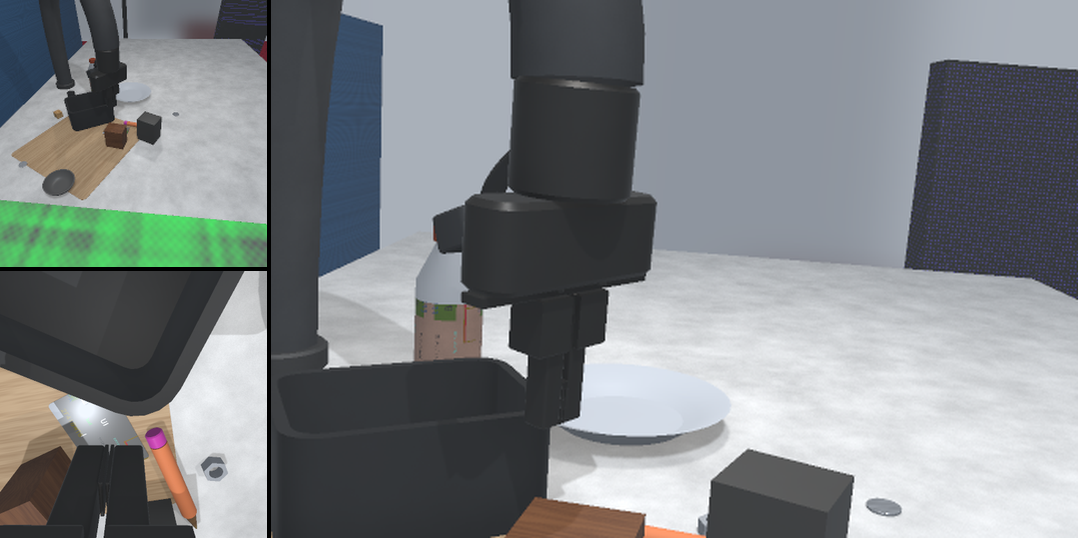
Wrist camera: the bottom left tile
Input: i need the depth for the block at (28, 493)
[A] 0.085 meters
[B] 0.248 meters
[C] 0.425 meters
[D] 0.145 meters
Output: [D] 0.145 meters
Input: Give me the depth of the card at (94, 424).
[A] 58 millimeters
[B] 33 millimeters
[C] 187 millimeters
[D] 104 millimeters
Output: [C] 187 millimeters
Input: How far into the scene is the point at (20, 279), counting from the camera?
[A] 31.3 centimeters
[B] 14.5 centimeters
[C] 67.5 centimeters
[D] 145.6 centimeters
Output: [B] 14.5 centimeters
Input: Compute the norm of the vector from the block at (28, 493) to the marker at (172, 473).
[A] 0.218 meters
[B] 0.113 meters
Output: [B] 0.113 meters
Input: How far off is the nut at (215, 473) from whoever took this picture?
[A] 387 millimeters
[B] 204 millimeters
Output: [B] 204 millimeters
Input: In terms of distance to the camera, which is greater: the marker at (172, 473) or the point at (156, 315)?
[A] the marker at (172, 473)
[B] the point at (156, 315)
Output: [A] the marker at (172, 473)
